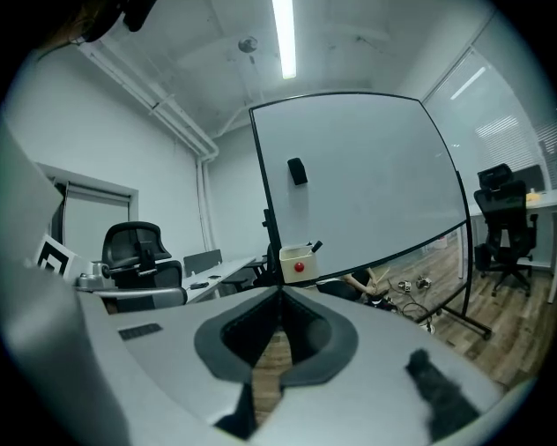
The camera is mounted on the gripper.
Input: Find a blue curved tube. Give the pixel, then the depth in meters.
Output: I can't find the blue curved tube in this picture.
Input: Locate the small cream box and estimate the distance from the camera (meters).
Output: (296, 261), 0.41 m
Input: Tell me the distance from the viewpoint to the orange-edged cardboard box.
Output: I can't tell, because I don't see any orange-edged cardboard box.
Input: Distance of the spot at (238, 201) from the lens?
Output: 2.41 m.
